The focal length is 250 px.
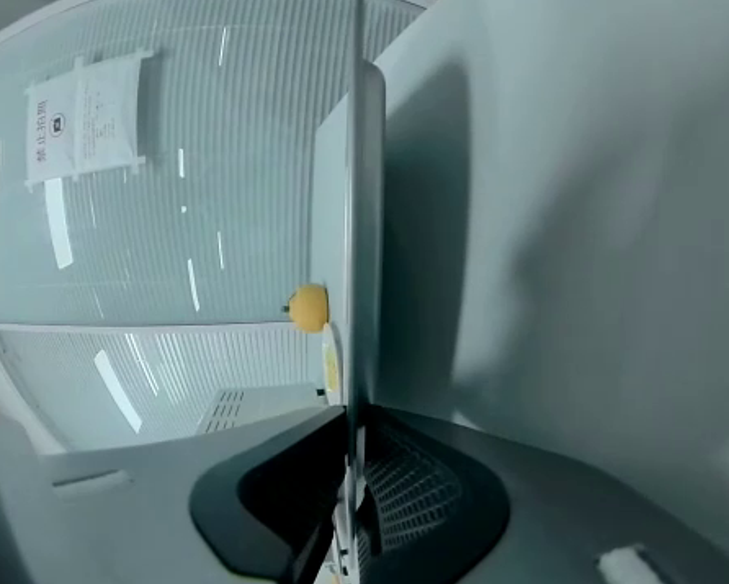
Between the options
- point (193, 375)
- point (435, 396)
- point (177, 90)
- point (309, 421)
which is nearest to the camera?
point (309, 421)

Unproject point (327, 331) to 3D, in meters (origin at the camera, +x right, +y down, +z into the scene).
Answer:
(-0.060, 0.065, 0.400)

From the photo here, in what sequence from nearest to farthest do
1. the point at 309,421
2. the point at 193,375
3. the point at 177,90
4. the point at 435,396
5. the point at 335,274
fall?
the point at 309,421 → the point at 435,396 → the point at 335,274 → the point at 177,90 → the point at 193,375

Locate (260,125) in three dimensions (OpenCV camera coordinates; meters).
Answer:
(-0.272, -0.439, 0.547)

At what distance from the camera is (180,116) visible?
470 mm

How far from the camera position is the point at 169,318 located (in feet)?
2.244

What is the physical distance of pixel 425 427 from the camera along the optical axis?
0.266 ft

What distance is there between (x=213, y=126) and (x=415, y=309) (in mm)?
716

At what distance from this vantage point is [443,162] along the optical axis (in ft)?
0.351

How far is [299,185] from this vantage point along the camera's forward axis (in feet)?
2.118

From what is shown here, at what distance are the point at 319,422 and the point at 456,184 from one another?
4.46 inches

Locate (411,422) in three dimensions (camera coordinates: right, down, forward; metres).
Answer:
(0.017, 0.049, 0.085)

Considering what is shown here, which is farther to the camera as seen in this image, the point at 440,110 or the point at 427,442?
the point at 440,110

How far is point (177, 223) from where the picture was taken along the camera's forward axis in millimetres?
585

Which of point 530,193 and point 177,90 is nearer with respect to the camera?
point 530,193

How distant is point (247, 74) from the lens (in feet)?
1.561

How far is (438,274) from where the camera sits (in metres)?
0.118

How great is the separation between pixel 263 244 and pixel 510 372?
0.723m

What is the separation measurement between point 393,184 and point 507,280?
110mm

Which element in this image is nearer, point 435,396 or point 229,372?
point 435,396

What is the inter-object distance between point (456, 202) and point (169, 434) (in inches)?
56.53

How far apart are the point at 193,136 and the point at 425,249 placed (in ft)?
2.372

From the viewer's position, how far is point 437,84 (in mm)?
102
